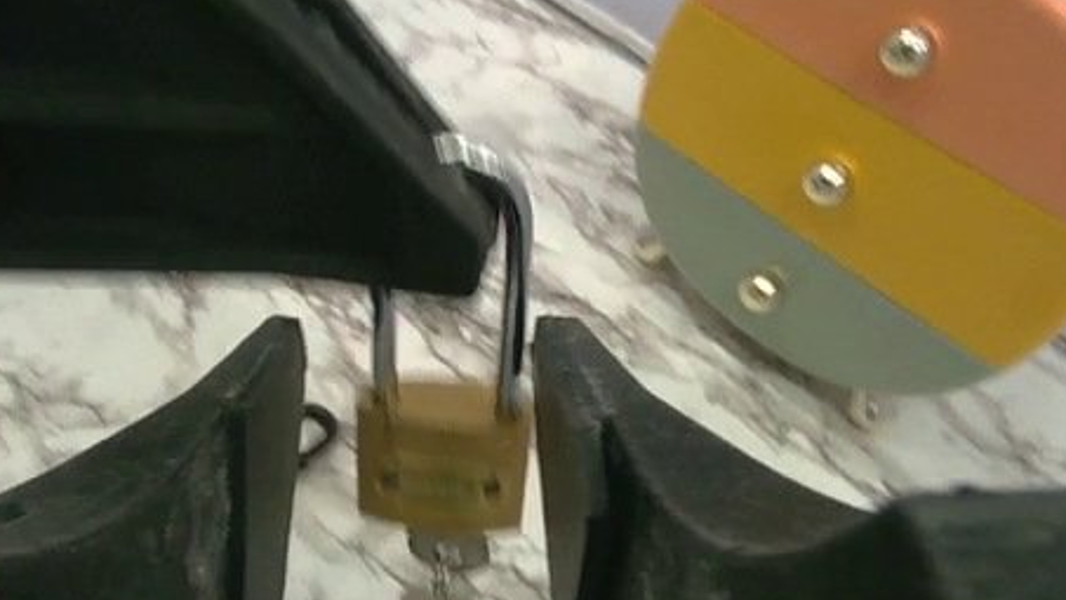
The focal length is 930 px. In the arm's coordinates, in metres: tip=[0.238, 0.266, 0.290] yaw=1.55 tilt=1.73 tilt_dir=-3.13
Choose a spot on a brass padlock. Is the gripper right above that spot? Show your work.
Brass padlock: at (445, 457)
Spot straight below the gripper: (420, 332)
Offset right in the picture ≈ 0.007 m
Offset up in the picture ≈ -0.010 m
Picture right, in the arm's axes = (cos(yaw), sin(yaw)) = (cos(1.55), sin(1.55)) = (0.021, 1.000)
Picture up, in the arm's axes = (-sin(yaw), cos(yaw)) = (-1.000, 0.021)
Move = offset right · picture right + offset up · picture up = 0.007 · (0.021, 1.000) + (-0.010) · (-1.000, 0.021) = (0.010, 0.007) m
Target = tip + move = (0.238, 0.266) + (0.010, 0.007) = (0.248, 0.273) m
Distance to move = √(0.010² + 0.007²) = 0.012 m
Lined up (within 0.02 m)? 0.012 < 0.02, so yes
